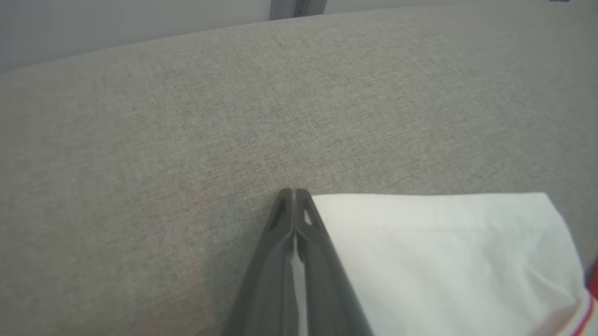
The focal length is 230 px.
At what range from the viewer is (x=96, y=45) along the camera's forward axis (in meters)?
0.338

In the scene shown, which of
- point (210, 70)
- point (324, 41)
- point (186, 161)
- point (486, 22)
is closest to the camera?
point (186, 161)

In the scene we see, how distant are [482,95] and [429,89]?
0.153 ft

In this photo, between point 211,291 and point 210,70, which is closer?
point 211,291

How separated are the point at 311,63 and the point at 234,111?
0.195 ft

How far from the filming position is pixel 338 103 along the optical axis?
0.132 meters

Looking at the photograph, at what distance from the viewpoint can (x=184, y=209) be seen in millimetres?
94

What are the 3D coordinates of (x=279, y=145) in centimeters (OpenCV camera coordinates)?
(-0.9, -0.9, 11.4)

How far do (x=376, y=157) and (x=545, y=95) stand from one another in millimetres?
187

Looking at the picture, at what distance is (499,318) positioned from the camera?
9.6 cm

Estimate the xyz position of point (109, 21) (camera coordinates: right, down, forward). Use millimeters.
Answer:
(-272, -207, 321)

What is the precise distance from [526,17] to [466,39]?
14.7cm

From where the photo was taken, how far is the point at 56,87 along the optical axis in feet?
0.359

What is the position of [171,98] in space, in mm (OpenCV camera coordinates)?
(-63, -33, 116)

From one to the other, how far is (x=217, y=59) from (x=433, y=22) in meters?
0.185

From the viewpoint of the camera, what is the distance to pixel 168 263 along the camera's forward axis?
0.086m

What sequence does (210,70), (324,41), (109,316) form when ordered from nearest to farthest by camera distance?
(109,316) → (210,70) → (324,41)

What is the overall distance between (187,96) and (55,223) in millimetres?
75

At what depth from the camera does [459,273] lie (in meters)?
0.102

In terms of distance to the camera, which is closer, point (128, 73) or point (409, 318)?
point (409, 318)

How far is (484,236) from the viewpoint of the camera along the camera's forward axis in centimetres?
11.1

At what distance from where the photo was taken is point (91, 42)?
33.5 cm

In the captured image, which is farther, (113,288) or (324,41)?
(324,41)
